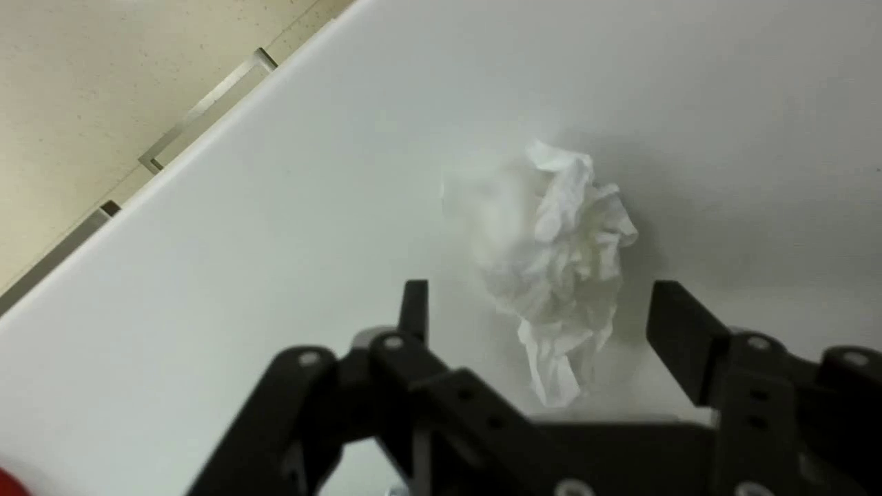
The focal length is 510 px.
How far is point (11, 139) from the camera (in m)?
1.046
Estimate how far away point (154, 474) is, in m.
0.240
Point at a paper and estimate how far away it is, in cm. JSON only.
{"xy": [543, 224], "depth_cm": 15.3}
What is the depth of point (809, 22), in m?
0.142
